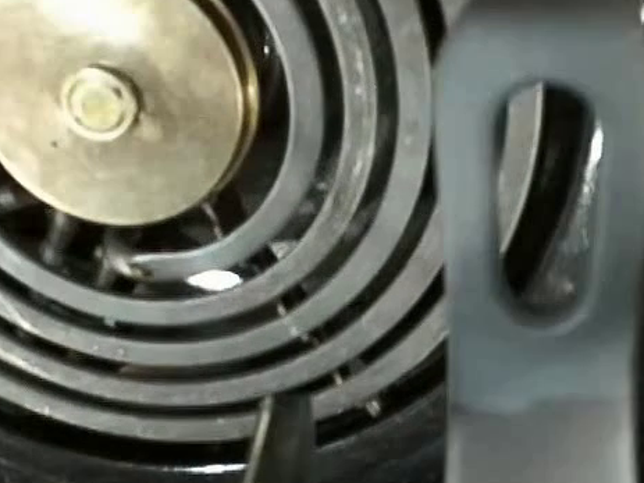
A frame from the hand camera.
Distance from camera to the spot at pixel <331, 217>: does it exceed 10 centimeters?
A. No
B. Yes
B. Yes
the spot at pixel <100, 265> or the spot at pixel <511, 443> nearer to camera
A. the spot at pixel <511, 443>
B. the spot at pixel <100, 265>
A. the spot at pixel <511, 443>
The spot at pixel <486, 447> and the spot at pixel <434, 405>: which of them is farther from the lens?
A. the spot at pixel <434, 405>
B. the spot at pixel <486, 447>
A. the spot at pixel <434, 405>
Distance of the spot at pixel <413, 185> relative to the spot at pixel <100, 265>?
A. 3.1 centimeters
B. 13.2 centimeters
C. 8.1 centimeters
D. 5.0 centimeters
C. 8.1 centimeters
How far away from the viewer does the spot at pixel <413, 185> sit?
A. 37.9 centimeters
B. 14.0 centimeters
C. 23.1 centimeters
C. 23.1 centimeters
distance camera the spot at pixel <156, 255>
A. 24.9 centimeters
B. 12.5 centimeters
A. 24.9 centimeters
